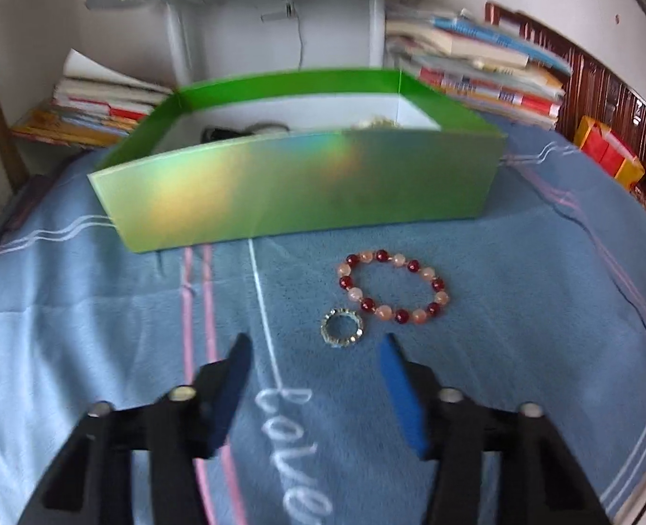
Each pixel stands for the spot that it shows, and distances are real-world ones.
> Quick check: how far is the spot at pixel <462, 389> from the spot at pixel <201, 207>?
180 mm
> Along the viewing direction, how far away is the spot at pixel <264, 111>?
299 mm
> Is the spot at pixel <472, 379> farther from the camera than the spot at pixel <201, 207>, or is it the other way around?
the spot at pixel <201, 207>
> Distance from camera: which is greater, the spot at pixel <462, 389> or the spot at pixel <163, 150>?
the spot at pixel <163, 150>
